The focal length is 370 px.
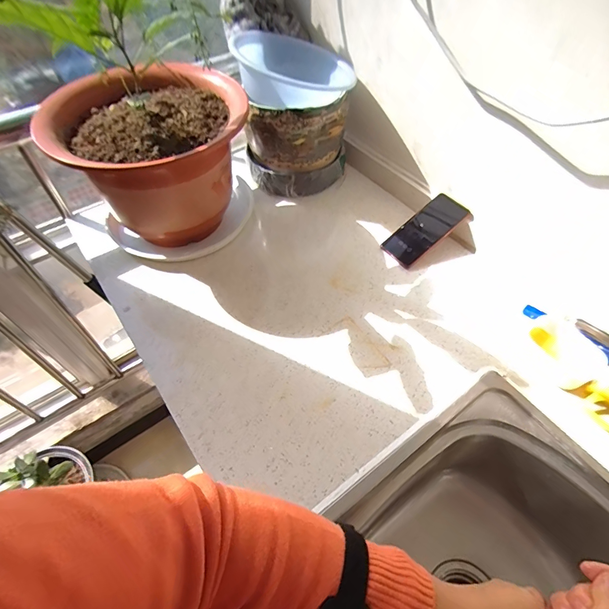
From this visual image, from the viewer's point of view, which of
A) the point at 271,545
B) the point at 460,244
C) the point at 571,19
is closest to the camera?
the point at 271,545

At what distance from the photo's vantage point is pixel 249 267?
26.83 inches

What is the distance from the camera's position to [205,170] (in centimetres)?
58.2

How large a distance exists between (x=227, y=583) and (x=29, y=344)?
3.542 feet

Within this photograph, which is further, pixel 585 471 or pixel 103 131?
pixel 103 131

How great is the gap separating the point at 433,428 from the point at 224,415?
29.0 centimetres

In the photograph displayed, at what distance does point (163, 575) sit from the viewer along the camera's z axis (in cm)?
21.6

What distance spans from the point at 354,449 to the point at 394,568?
0.21 metres

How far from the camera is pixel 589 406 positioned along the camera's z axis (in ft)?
1.70

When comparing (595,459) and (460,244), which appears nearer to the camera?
(595,459)

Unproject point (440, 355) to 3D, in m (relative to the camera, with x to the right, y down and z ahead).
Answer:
(0.213, 0.079, 0.583)

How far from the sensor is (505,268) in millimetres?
684

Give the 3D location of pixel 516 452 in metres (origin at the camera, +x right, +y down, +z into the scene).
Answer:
(0.300, 0.209, 0.528)

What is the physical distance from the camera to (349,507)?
45.8 centimetres

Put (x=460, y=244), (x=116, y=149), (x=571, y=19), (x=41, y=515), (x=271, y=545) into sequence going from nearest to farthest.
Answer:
(x=41, y=515), (x=271, y=545), (x=571, y=19), (x=116, y=149), (x=460, y=244)

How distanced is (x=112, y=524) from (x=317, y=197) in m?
0.71

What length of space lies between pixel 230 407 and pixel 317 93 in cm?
58.5

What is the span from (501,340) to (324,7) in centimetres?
72.3

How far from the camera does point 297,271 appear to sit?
0.69 meters

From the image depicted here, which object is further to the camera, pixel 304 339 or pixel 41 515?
pixel 304 339

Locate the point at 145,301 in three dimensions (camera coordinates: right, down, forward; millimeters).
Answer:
(-272, -6, 640)

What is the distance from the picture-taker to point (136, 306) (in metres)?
0.64

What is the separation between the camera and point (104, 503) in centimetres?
22.0
